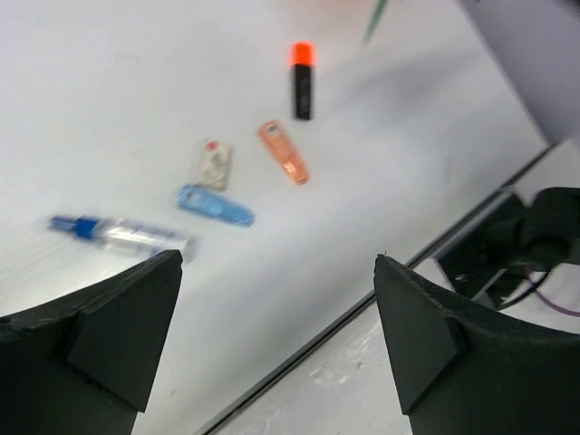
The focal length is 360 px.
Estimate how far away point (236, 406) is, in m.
0.365
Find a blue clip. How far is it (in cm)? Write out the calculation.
Pixel: (215, 205)
Edges: (177, 193), (254, 216)
Span in pixels = √((254 − 177)² + (216 − 193)²) = 80 px
Real span ≈ 8.6 cm
Distance from the camera = focal length × real span ÷ span in pixels = 360 × 8.6 ÷ 80 = 38.7 cm
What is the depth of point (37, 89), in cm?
36.3
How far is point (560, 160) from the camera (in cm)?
60.2
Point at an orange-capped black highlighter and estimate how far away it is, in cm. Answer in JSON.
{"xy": [303, 80], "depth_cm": 45.8}
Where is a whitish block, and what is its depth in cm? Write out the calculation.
Pixel: (215, 164)
Edges: (209, 187), (221, 141)
Span in pixels = √((221 − 209)² + (187 − 141)²) = 48 px
Real span ≈ 5.5 cm
Distance from the camera = focal length × real span ÷ span in pixels = 360 × 5.5 ÷ 48 = 41.2 cm
